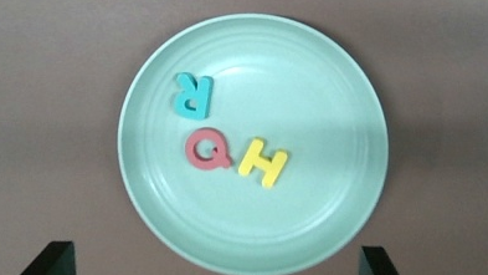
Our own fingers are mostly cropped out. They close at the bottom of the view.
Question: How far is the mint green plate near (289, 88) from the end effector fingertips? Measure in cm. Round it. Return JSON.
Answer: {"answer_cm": 21}

